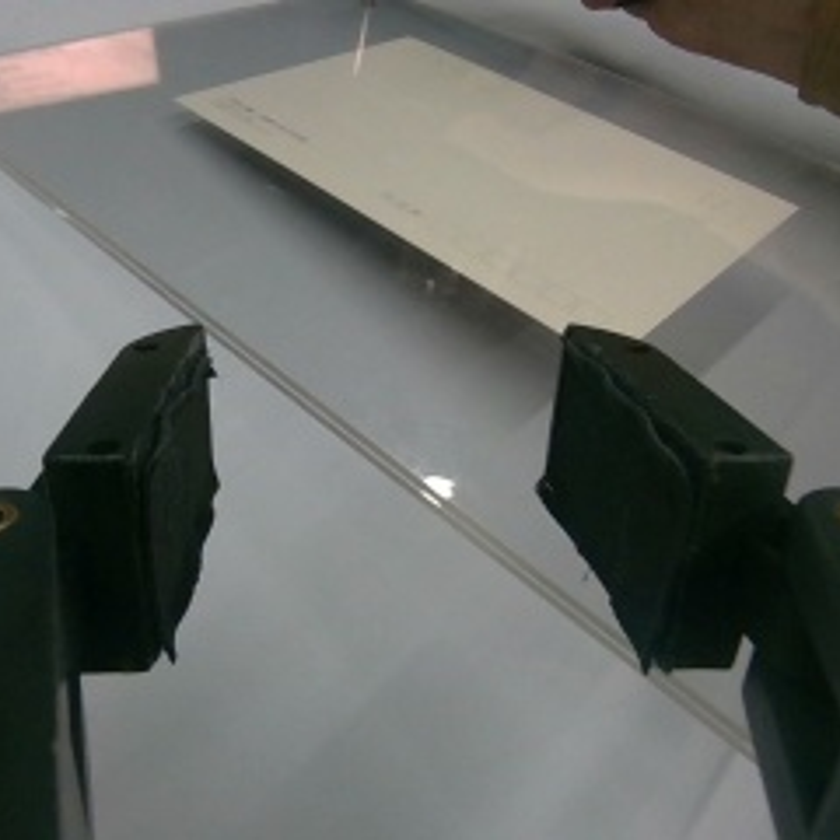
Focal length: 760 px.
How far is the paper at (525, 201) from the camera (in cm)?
29.6
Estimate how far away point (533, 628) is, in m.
0.168
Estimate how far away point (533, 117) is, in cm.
33.7
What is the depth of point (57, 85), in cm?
28.0
